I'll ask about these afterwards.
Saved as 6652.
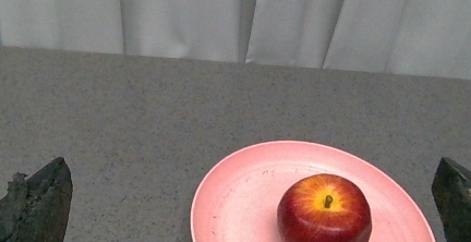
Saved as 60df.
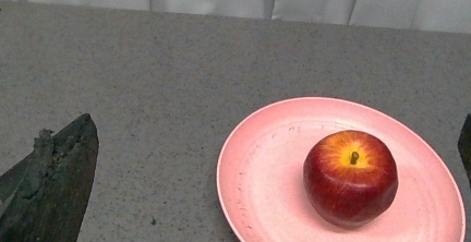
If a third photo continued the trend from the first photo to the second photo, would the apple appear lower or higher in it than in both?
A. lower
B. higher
B.
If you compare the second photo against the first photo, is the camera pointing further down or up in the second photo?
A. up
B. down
B.
